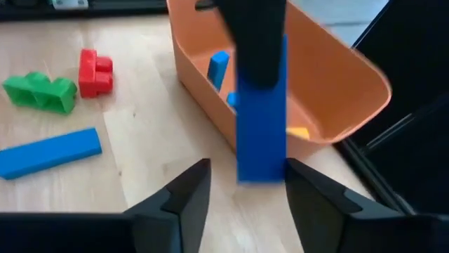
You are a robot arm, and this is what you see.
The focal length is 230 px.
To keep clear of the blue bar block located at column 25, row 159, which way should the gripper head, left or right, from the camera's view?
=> right
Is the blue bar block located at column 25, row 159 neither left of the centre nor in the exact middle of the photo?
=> no
